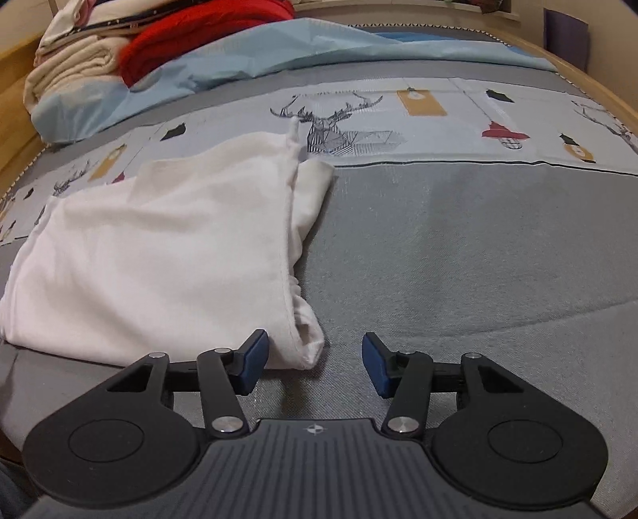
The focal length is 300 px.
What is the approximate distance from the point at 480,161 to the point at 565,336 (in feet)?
0.712

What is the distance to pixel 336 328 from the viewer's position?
19.9cm

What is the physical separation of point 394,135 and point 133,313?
0.349 metres

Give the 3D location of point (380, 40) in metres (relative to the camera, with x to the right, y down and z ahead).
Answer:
(0.176, -0.610, 0.620)

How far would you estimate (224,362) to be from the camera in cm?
9.5

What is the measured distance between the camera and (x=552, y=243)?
0.679 feet

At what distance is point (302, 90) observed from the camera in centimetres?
50.2

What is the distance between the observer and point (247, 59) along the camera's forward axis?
0.630m

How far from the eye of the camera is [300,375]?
0.182 metres

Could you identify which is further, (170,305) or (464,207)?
(464,207)

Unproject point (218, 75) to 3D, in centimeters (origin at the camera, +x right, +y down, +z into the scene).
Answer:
(-25.5, -50.4, 63.7)

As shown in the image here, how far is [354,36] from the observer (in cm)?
60.0

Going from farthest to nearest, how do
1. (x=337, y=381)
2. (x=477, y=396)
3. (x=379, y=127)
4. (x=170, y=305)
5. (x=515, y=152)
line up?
1. (x=379, y=127)
2. (x=515, y=152)
3. (x=170, y=305)
4. (x=337, y=381)
5. (x=477, y=396)

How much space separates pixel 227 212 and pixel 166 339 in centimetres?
12.7

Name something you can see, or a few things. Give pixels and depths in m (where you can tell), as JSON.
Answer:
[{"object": "grey cover", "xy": [458, 260], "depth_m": 0.216}, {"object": "garment", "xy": [159, 255], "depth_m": 0.243}, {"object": "printed deer band", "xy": [347, 127]}, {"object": "red blanket", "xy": [199, 36], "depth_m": 0.612}]

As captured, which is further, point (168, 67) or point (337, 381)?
point (168, 67)

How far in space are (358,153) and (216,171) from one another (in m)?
0.164

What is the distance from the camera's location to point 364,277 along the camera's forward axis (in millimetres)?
221
